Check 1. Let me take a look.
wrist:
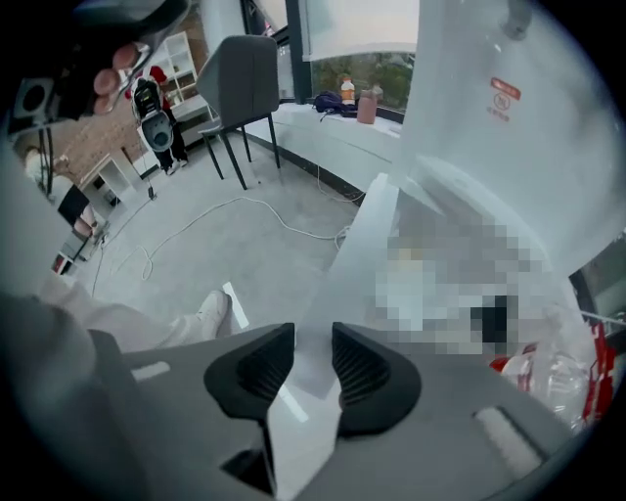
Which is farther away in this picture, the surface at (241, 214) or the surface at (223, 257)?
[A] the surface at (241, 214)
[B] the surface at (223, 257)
A
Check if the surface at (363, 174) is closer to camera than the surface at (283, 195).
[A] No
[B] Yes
B
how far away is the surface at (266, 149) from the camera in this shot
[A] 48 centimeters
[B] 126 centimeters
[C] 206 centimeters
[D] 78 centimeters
B
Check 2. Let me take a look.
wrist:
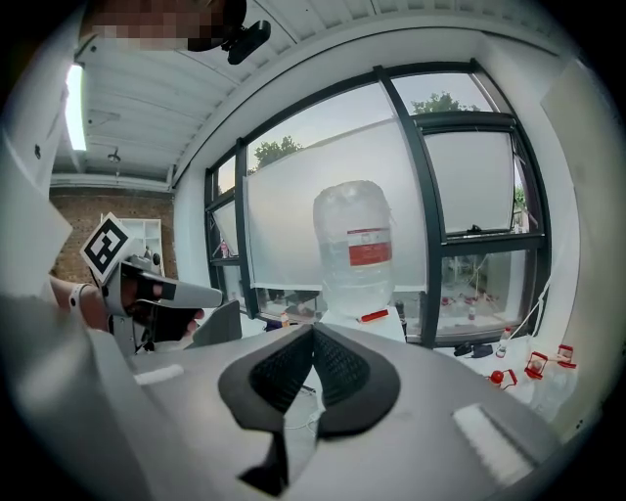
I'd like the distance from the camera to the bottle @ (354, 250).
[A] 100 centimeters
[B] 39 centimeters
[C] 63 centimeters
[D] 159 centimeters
B
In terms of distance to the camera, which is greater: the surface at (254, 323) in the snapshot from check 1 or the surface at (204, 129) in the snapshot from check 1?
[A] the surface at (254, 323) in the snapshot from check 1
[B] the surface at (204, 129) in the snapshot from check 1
B
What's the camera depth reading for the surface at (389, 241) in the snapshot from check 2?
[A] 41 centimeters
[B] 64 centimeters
A
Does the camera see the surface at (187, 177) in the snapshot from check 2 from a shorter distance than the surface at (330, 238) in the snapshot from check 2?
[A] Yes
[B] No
B
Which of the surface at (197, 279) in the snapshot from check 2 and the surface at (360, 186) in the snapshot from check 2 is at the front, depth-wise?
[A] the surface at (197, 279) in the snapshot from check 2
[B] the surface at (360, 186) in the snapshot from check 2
B
